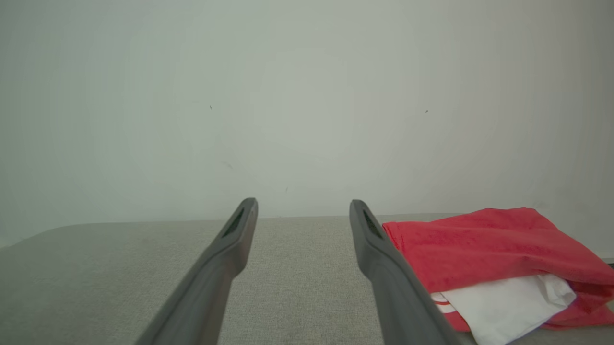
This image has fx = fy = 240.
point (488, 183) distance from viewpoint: 24.7 in
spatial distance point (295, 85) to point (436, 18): 14.2 in
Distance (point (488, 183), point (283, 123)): 22.7 in
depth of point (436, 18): 20.9 in
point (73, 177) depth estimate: 28.7 in
